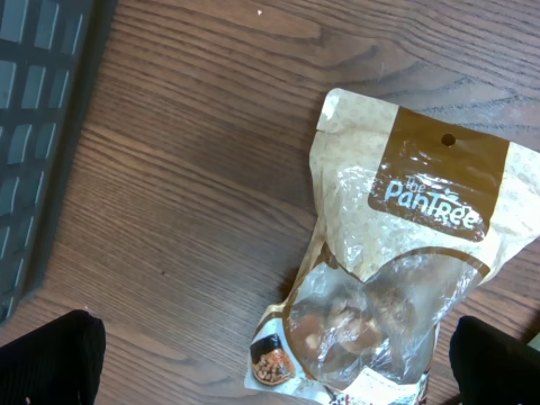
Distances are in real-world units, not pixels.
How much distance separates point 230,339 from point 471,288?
0.189m

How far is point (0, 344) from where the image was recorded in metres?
0.363

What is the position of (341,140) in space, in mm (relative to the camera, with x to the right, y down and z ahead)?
(44, -38, 223)

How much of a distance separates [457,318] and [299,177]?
0.154 m

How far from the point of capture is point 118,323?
0.327 metres

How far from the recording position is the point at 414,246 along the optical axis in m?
0.225

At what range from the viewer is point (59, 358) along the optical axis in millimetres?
81

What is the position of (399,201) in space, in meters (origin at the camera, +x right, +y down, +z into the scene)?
(0.078, 0.000, 0.219)

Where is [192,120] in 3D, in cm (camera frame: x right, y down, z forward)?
(-5.8, -6.2, 27.7)

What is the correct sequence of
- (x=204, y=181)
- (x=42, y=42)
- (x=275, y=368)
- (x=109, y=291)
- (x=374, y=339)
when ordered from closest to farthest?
(x=42, y=42), (x=374, y=339), (x=275, y=368), (x=204, y=181), (x=109, y=291)

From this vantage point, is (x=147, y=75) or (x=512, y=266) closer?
(x=512, y=266)

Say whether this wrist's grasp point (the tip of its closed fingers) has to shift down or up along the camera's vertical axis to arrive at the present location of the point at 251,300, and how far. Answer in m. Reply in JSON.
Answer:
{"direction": "down", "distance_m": 0.045}

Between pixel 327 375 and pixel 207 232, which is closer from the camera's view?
pixel 327 375

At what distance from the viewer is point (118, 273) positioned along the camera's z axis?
1.039 feet

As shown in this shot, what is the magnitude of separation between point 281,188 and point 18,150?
171 mm

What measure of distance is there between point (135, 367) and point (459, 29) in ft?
1.218

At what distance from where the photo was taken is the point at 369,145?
0.218m

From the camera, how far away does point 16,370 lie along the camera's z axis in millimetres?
68

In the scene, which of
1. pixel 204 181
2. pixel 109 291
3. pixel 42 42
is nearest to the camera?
pixel 42 42

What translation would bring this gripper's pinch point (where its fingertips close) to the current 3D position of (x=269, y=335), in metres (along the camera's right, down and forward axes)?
(-0.001, 0.062, 0.166)

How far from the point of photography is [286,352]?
259mm

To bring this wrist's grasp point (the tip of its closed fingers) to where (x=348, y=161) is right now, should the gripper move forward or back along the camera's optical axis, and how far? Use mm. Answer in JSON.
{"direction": "forward", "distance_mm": 126}

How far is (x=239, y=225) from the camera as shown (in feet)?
0.934

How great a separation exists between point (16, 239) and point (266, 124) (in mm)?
196

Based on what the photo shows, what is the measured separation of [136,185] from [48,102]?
0.087 meters

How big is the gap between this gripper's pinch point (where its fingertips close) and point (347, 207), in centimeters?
14.6

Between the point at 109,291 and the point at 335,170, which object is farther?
the point at 109,291
